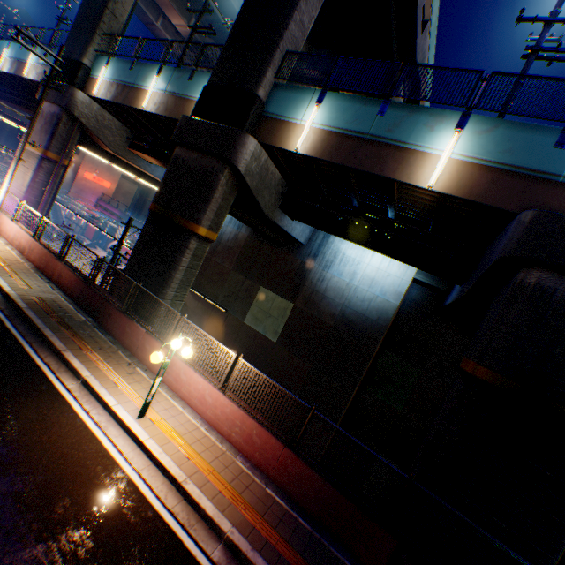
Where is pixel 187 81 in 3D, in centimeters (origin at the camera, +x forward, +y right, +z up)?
(1407, -473, 1000)

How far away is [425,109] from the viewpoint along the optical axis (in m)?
9.24

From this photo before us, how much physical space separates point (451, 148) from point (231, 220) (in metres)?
17.0

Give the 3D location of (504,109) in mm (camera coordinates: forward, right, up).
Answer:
(8219, 6459, 5047)

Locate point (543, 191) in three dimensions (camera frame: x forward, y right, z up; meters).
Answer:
(7.73, 7.13, 2.50)

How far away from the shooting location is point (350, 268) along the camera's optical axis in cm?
1845

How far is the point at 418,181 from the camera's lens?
357 inches

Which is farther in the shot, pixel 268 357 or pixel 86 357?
pixel 268 357

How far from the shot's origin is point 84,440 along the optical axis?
6.24 metres

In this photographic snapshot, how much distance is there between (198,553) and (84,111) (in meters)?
23.0

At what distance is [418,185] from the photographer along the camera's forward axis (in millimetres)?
9047

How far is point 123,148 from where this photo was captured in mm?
20562

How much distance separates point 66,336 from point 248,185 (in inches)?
344

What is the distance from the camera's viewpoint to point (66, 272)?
1214 centimetres

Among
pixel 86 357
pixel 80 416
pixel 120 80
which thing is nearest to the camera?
pixel 80 416

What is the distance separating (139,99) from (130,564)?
750 inches

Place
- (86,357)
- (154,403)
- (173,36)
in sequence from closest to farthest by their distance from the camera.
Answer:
1. (154,403)
2. (86,357)
3. (173,36)

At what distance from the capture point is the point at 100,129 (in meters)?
18.9

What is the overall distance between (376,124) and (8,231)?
60.4ft

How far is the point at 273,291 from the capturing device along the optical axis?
20.5 metres

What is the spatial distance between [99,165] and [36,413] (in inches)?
2132

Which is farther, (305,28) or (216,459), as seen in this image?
(305,28)

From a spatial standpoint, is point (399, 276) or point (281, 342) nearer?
point (399, 276)
